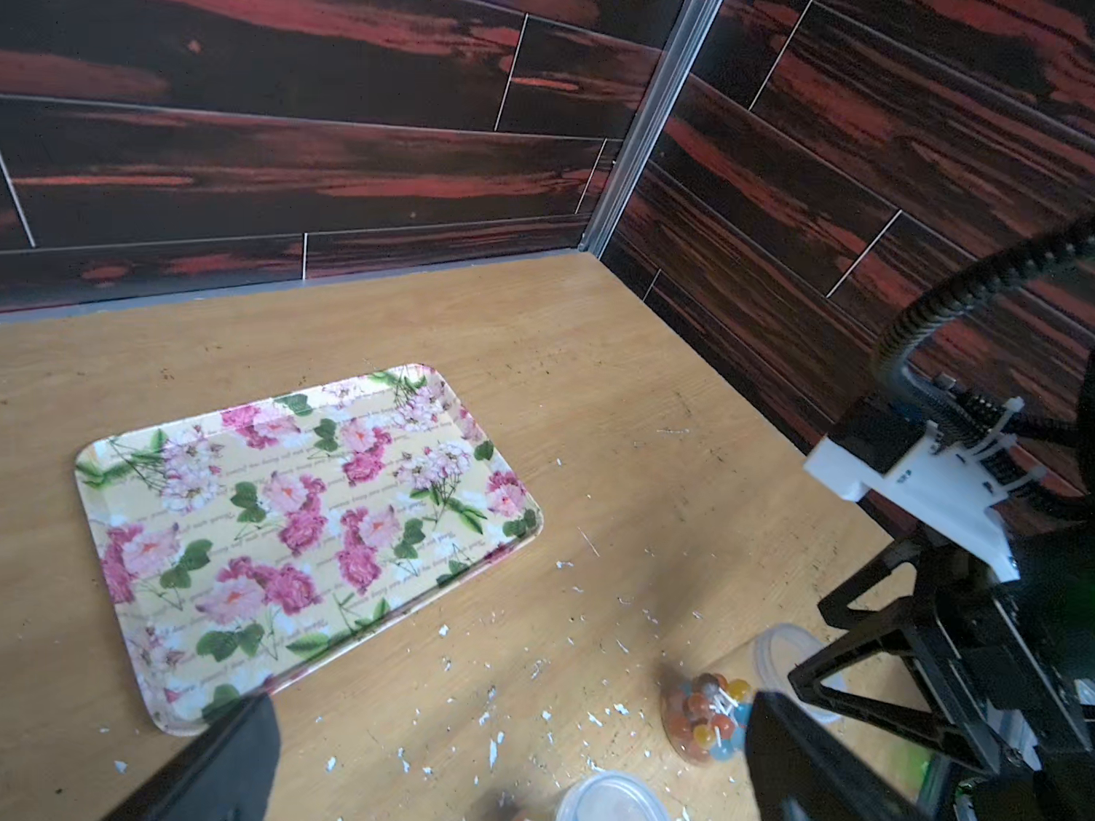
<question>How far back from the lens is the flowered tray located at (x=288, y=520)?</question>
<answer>Roughly 14.3 inches.</answer>
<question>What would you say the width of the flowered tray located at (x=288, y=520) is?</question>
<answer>Approximately 8.0 inches.</answer>
